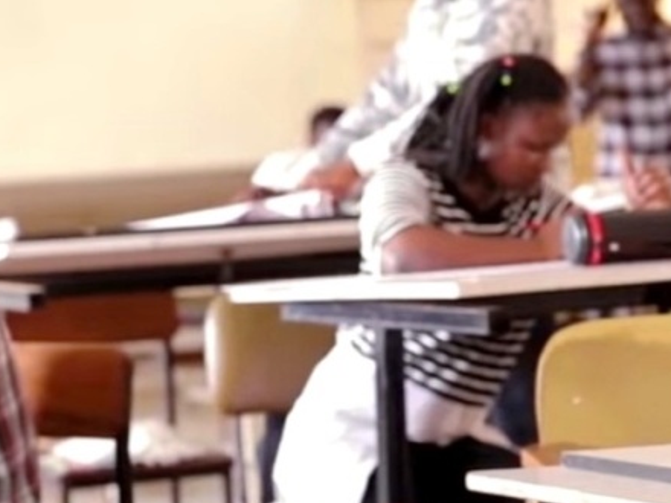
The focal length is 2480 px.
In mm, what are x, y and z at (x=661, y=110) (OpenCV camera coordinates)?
(1139, -493, 8815)

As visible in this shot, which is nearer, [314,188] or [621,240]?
[621,240]

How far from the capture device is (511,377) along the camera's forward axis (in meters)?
4.71

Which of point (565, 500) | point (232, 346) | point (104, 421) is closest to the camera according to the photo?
point (565, 500)

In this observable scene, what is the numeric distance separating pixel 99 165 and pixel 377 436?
6524mm

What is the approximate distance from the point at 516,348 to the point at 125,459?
67 centimetres

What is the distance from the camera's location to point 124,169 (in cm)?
992

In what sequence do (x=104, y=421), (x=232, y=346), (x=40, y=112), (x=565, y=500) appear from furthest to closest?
(x=40, y=112) → (x=232, y=346) → (x=104, y=421) → (x=565, y=500)

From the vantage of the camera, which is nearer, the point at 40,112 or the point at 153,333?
the point at 153,333

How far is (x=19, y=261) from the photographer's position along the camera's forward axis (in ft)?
15.5

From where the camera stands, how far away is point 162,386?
353 inches

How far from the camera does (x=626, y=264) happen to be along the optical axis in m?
3.76

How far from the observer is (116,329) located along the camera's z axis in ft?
16.6

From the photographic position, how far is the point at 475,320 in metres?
3.42

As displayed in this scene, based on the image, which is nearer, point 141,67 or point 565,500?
point 565,500

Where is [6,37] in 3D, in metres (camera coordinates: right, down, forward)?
(-1.33, -0.87, 10.06)

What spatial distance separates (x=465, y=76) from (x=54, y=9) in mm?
5952

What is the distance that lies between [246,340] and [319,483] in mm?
644

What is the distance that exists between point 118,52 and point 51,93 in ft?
1.11

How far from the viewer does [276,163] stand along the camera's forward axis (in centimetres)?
583

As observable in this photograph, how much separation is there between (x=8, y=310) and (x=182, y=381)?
533 cm

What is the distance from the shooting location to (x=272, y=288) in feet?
12.7

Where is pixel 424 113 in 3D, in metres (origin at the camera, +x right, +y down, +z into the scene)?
(0.15, -0.23, 4.11)
